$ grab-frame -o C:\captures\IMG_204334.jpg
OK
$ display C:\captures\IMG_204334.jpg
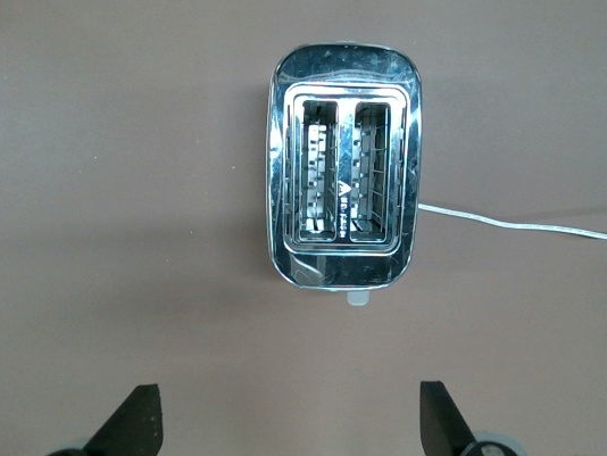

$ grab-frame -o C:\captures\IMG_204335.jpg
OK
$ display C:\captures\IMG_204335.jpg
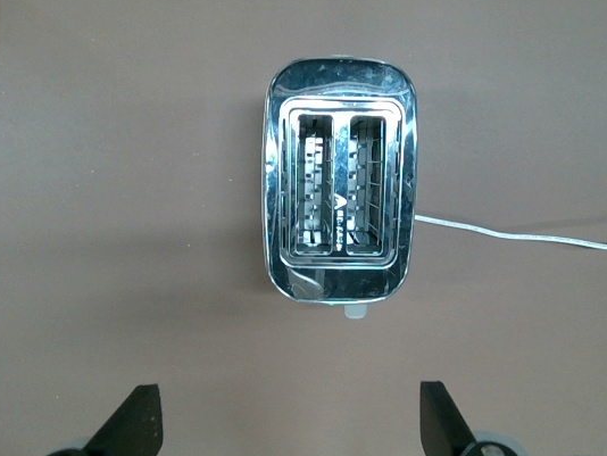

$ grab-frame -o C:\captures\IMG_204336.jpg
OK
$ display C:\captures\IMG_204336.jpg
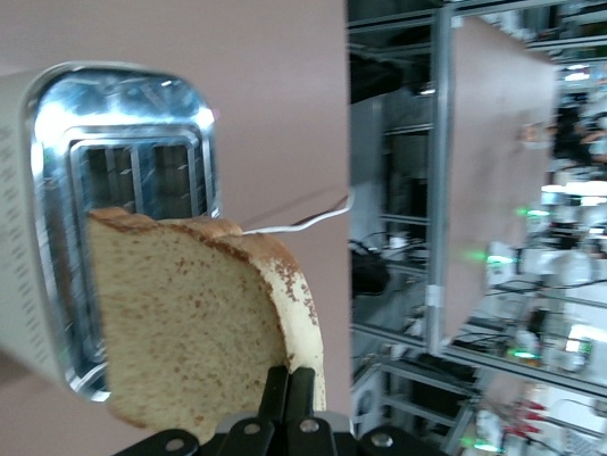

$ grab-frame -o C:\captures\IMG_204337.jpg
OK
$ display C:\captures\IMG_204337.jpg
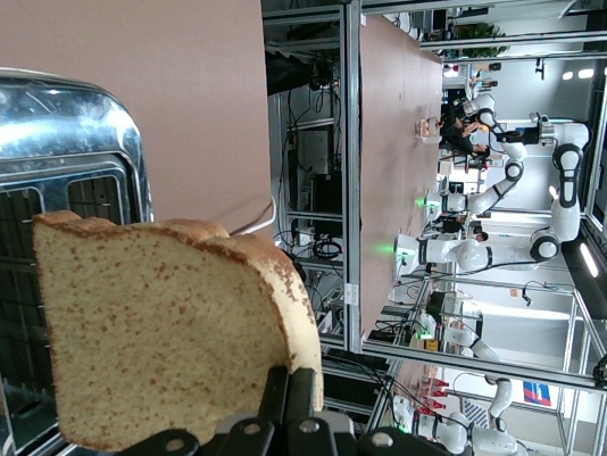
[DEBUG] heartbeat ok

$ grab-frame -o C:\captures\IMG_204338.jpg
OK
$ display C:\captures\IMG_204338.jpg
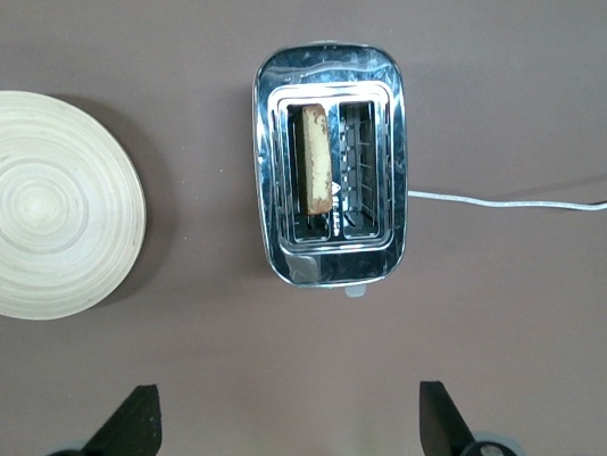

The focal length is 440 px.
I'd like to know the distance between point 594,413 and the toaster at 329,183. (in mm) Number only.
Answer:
663
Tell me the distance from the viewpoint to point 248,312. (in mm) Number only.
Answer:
661
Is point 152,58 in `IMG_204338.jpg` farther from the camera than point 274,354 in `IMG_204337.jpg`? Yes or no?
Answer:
yes
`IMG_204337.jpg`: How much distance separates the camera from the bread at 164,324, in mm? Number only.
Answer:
172
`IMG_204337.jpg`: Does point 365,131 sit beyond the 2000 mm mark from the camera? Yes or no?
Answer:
no
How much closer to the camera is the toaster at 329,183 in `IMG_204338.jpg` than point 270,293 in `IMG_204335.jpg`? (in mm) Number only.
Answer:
233
